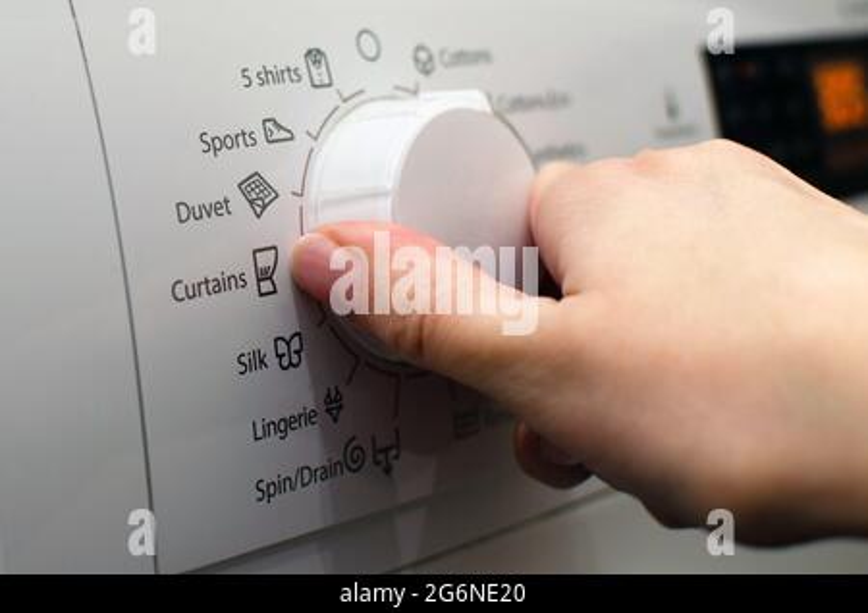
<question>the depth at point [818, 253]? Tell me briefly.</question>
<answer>Roughly 13.9 inches.</answer>
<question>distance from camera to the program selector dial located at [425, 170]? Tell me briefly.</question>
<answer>13.9 inches or so.</answer>
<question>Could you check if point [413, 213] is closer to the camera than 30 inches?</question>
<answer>yes</answer>
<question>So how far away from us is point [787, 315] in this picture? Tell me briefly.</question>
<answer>Depth: 13.3 inches.</answer>
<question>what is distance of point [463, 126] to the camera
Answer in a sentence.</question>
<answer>It's about 14.1 inches away.</answer>
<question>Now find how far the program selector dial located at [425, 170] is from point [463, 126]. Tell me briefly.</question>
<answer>Around 0.6 inches.</answer>
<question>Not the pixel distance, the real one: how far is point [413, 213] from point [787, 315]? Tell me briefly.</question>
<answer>About 3.5 inches, straight-line.</answer>
